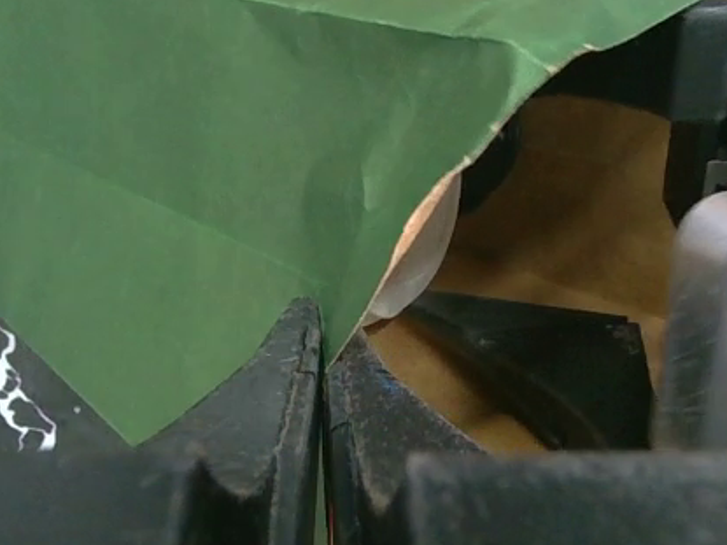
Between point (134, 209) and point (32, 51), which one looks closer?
point (134, 209)

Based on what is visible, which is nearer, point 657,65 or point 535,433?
point 657,65

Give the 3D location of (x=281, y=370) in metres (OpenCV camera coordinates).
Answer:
(-0.011, 0.013, 0.104)

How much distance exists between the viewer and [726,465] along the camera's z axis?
0.034 metres

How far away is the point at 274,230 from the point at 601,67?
0.084 m

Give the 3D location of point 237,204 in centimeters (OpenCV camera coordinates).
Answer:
(-2.5, -1.4, 15.1)

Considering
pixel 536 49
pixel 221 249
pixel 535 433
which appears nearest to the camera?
pixel 536 49

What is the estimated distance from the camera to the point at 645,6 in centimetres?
12.9

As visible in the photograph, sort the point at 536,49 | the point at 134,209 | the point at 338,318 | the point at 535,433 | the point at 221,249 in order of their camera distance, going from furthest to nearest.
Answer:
the point at 535,433 → the point at 134,209 → the point at 221,249 → the point at 338,318 → the point at 536,49

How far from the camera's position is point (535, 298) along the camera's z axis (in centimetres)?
28.2

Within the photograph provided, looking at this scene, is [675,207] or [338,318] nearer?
[338,318]

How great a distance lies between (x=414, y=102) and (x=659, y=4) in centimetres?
5.2

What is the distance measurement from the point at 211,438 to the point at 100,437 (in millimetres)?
350

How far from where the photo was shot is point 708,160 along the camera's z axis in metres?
0.187

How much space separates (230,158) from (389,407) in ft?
0.249

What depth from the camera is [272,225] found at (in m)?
0.144

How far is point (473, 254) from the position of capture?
0.298 metres

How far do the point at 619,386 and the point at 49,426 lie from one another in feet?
0.994

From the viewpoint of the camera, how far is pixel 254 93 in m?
0.140

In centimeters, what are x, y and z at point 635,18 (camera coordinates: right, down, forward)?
(4.5, -4.2, 12.4)

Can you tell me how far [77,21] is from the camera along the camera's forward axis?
0.192 meters

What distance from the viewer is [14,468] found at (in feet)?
0.107

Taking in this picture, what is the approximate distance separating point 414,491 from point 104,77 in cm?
17.5
